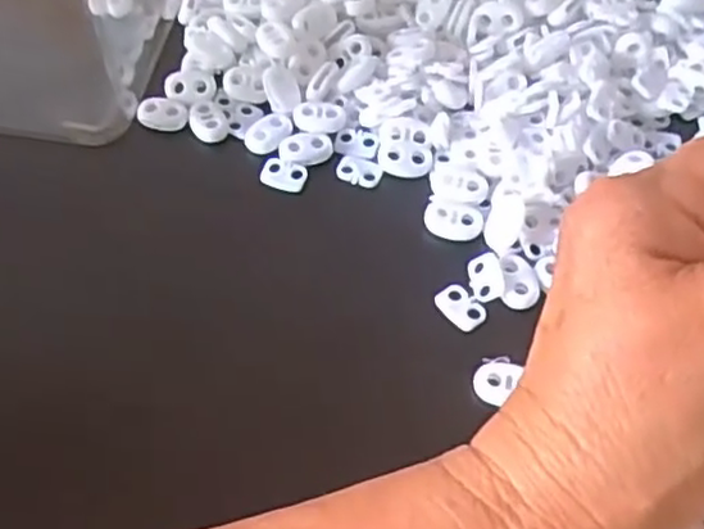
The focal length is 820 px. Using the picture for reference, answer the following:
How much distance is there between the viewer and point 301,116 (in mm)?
351

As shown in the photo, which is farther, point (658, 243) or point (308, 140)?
point (308, 140)

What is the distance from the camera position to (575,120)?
0.34m

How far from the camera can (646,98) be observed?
35.2 centimetres

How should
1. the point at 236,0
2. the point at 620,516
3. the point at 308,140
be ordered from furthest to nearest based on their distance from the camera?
1. the point at 236,0
2. the point at 308,140
3. the point at 620,516

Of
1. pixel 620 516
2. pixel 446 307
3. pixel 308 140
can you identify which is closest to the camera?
pixel 620 516

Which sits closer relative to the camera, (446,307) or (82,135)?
(446,307)

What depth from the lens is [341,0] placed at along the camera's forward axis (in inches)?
14.68

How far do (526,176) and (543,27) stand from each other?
8.3 centimetres

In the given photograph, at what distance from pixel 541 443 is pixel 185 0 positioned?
287 mm

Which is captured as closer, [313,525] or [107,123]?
[313,525]

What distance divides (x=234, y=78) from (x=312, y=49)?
0.04 meters

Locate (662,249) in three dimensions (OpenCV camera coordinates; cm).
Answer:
(7.2, -0.3, 19.5)

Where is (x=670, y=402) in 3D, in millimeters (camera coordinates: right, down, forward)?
(70, 30, 185)

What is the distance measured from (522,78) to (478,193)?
0.06 metres

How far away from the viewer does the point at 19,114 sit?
34.4cm

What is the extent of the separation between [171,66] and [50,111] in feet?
0.19

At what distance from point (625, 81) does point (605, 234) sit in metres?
0.18

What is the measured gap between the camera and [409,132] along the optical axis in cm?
34.4

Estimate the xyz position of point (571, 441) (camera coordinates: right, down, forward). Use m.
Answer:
(0.050, 0.040, 0.191)

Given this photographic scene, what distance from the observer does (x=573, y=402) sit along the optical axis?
194 millimetres

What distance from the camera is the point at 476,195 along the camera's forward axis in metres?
0.33

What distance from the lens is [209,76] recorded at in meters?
0.37
